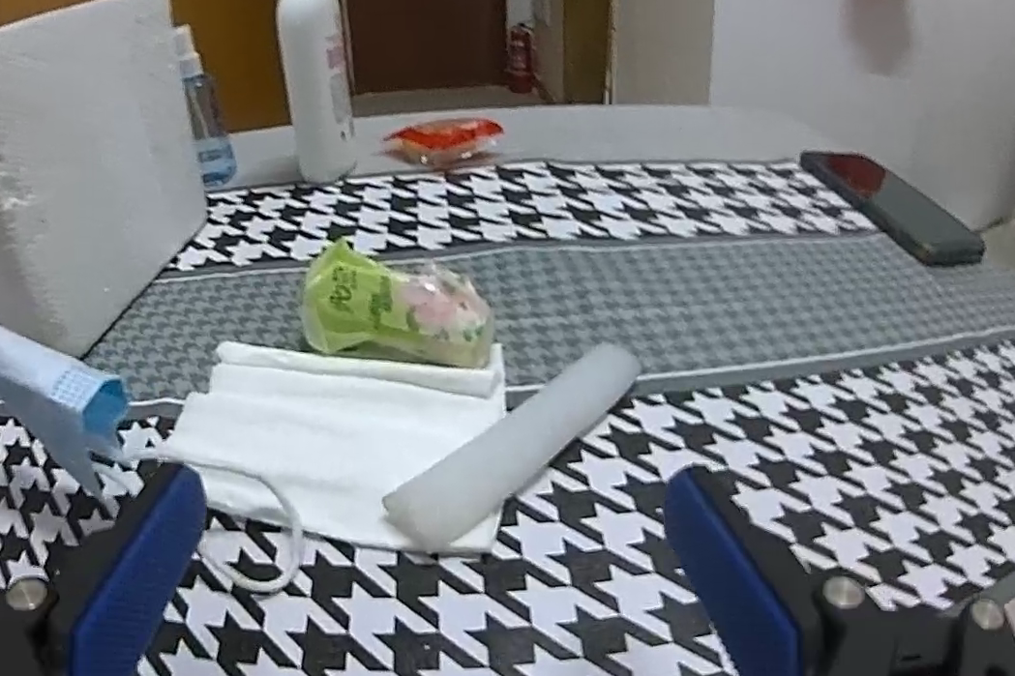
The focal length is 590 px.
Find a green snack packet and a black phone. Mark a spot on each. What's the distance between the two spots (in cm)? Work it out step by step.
Green snack packet: pixel (429, 313), depth ≈ 21.7 cm
Black phone: pixel (928, 231), depth ≈ 28.3 cm
Gap in the image plane ≈ 32.7 cm
Depth gap = 28.3 - 21.7 = 6.6 cm
Total distance = √(gap in the image plane² + depth gap²) = √(32.7² + 6.6²) = 33.4 cm
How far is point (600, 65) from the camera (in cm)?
262.1
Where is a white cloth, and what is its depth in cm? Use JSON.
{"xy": [332, 431], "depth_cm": 20.3}
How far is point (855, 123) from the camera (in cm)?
123.3
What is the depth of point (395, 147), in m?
0.47
